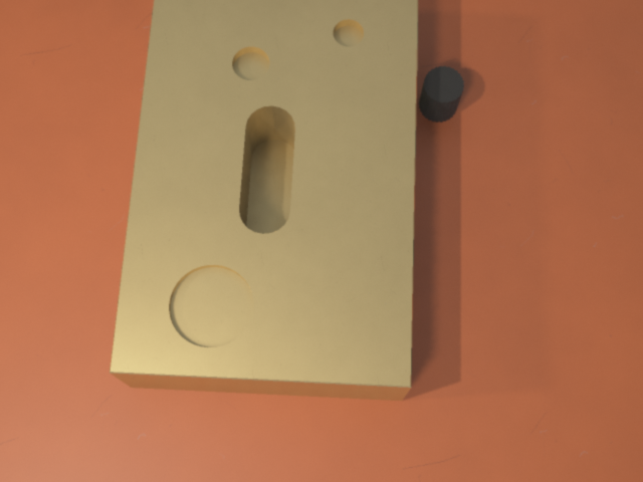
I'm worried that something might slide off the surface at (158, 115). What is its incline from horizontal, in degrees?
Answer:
0 deg
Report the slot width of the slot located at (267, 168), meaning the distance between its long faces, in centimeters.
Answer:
2.4 cm
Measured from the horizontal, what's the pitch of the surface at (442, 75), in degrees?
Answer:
0 deg
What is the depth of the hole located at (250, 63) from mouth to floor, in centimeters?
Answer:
0.6 cm
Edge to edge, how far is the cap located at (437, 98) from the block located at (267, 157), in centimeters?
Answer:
0.6 cm
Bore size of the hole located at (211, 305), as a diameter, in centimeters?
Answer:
3.9 cm
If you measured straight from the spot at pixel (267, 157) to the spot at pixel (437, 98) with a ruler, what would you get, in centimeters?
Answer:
9.5 cm
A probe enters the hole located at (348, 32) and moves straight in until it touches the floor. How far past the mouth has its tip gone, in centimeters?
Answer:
0.6 cm
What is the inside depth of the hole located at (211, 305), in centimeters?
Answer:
0.4 cm
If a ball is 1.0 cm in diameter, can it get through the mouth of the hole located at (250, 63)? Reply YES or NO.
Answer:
YES
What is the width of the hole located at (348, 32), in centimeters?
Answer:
1.6 cm
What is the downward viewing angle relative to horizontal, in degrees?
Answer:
73 deg
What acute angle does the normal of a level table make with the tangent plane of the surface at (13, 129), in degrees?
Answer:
90 deg
